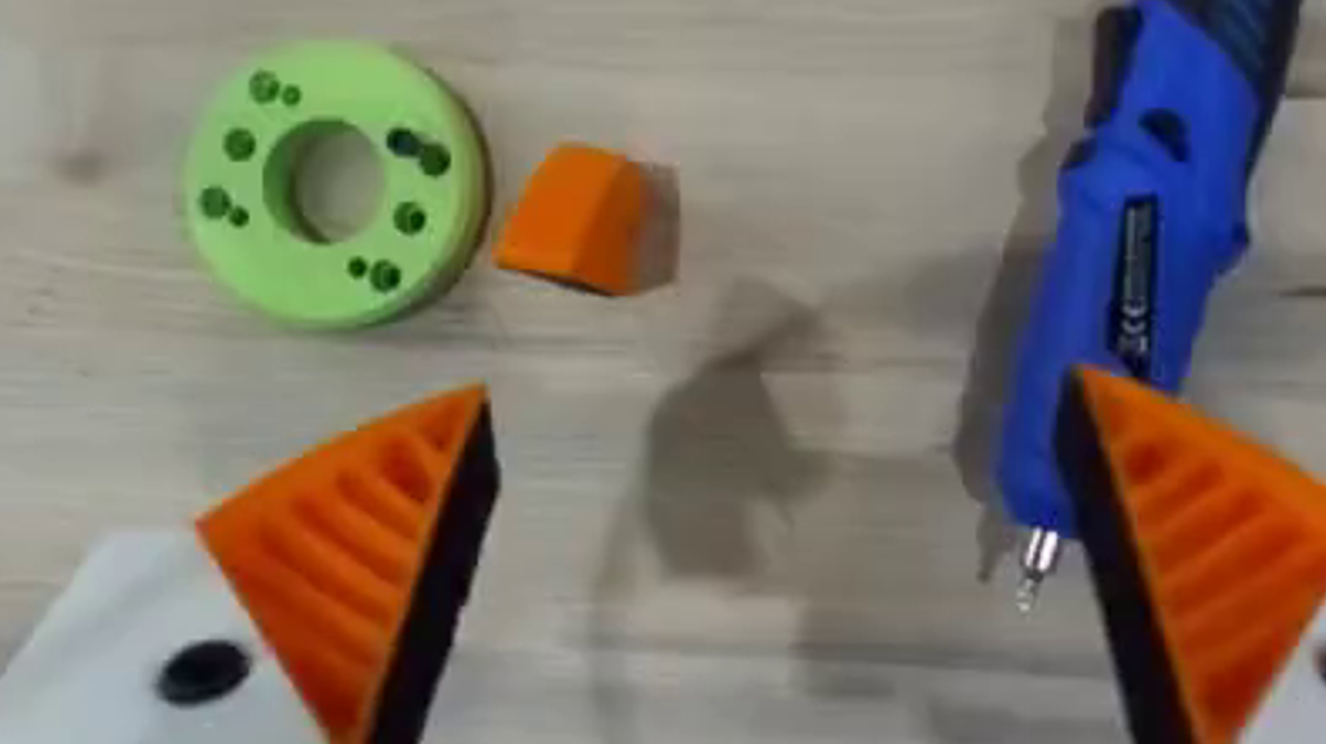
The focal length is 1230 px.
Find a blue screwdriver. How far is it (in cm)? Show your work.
Position in the image: (1193, 48)
Edges: (1060, 205), (1244, 249)
Apparent size = sqrt((1244 - 1060)^2 + (249 - 205)^2) = 189 px
Actual size ≈ 5.3 cm
Depth = focal length * actual size / apparent size = 1230 * 5.3 / 189 = 34.5 cm
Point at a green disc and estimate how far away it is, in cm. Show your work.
Position in the image: (318, 89)
Edges: (183, 186), (486, 186)
Apparent size = 486 - 183 = 303 px
Actual size ≈ 9.2 cm
Depth = focal length * actual size / apparent size = 1230 * 9.2 / 303 = 37.3 cm
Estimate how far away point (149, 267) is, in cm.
39.6
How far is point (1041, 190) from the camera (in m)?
0.378
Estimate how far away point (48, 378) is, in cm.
39.7
